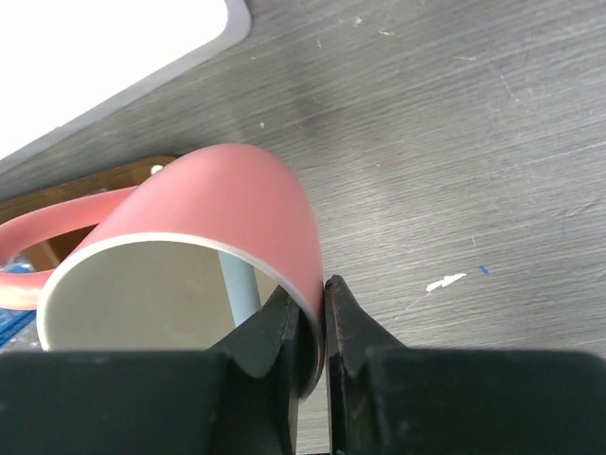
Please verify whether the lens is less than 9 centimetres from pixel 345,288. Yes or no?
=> No.
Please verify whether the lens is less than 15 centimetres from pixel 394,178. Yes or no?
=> No.
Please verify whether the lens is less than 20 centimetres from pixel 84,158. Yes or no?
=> No.
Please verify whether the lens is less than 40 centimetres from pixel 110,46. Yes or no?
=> Yes.
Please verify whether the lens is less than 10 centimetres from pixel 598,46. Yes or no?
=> No.
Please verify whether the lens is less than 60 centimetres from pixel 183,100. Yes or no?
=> Yes.
